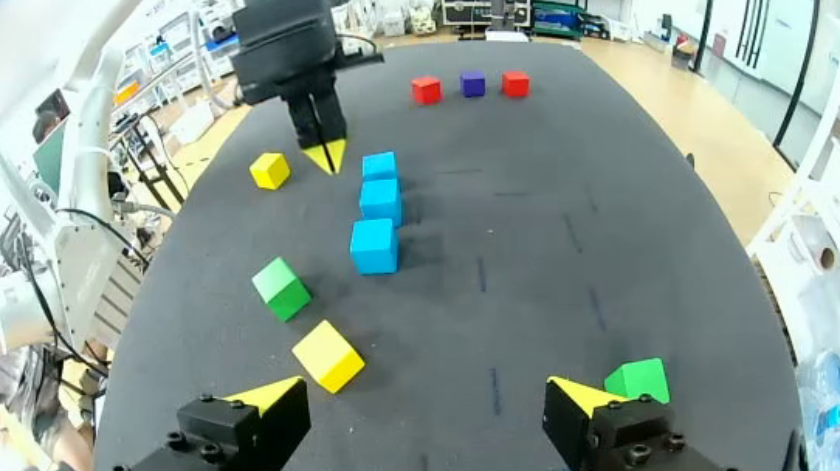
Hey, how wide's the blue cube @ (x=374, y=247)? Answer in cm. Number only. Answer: 3.4
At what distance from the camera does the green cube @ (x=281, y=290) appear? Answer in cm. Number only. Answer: 21.3
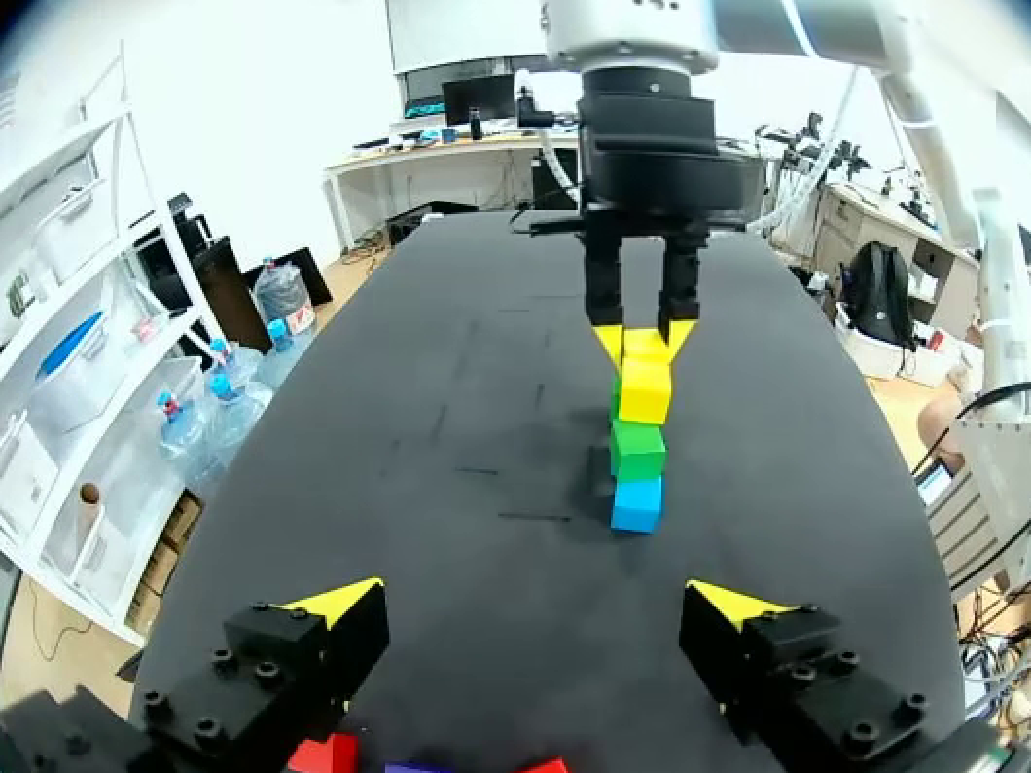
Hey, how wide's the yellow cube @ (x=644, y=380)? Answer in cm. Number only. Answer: 3.0
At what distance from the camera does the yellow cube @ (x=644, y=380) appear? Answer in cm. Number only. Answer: 24.2
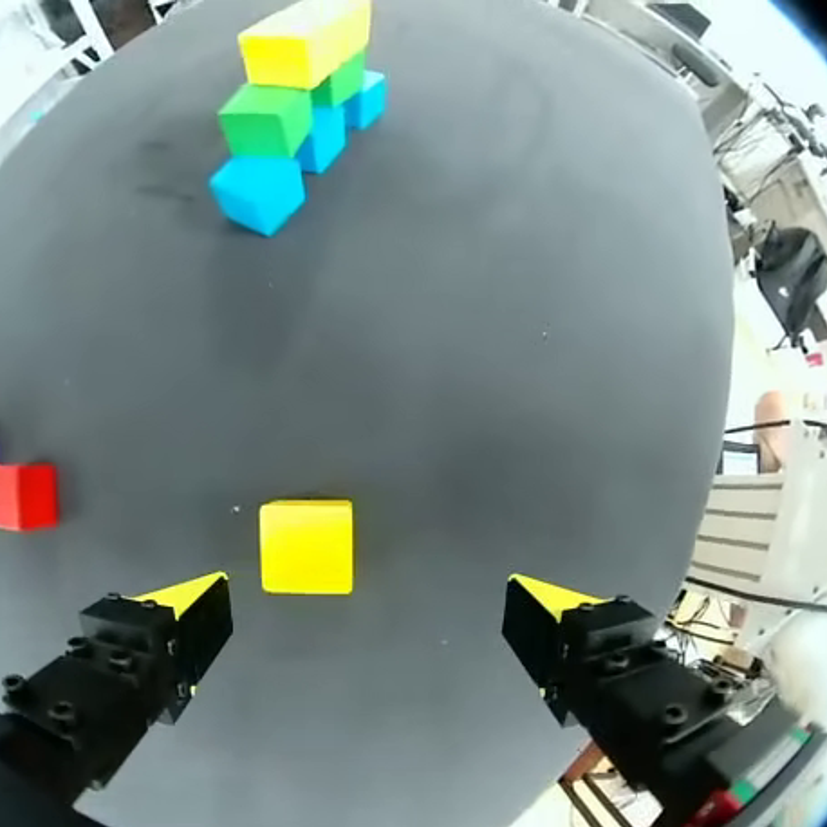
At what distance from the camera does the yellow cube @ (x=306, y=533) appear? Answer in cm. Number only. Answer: 12.2
